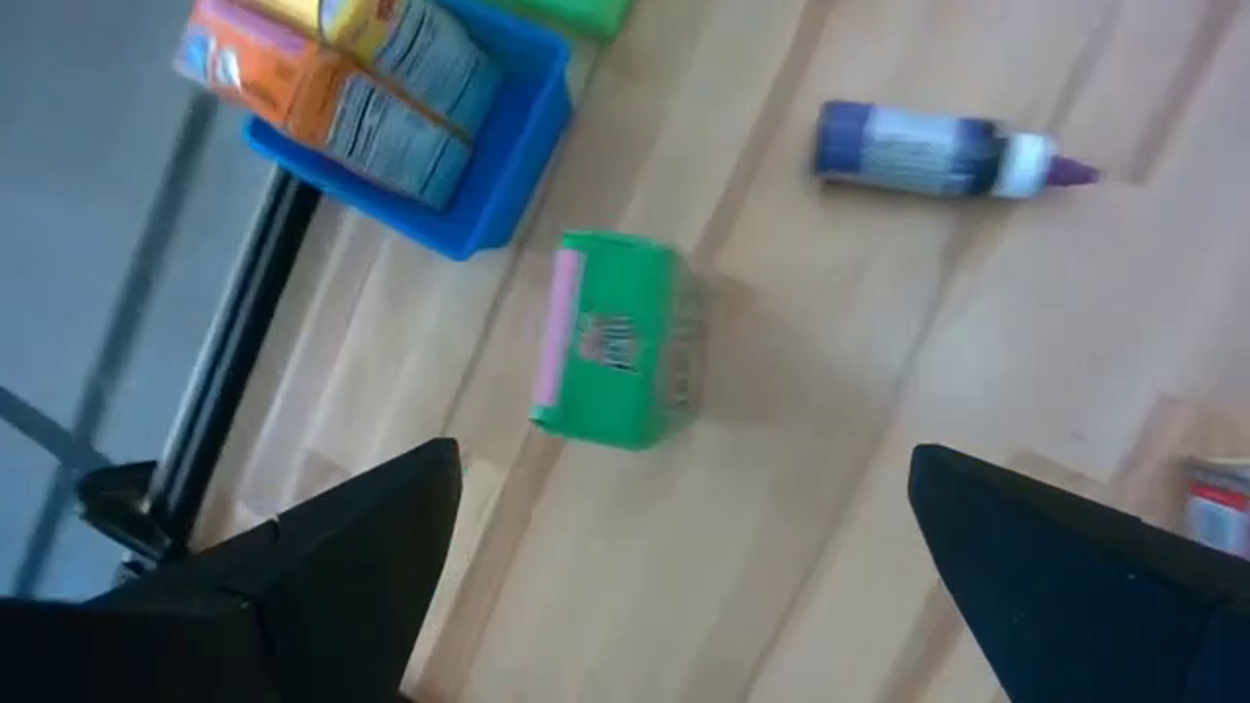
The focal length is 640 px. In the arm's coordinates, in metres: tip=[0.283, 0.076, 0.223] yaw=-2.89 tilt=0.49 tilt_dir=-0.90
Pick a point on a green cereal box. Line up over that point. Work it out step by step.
Green cereal box: pixel (616, 366)
Spot straight below the gripper: (744, 433)
Gap right in the image ≈ -0.037 m
Gap up in the image ≈ 0.026 m
Image right, in the arm's axes = (cos(yaw), sin(yaw)) = (cos(-2.89), sin(-2.89)) = (-0.969, -0.249)
Image up, in the arm's axes = (-sin(yaw), cos(yaw)) = (0.249, -0.969)
Move = gap right × image right + gap up × image up = -0.037 × (-0.969, -0.249) + 0.026 × (0.249, -0.969) = (0.042, -0.016) m
New position = tip + move = (0.283, 0.076) + (0.042, -0.016) = (0.325, 0.060) m
Distance to move = √(0.042² + (-0.016)²) = 0.045 m
Lined up already (within 0.02 m)? 0.045 ≥ 0.02, so no
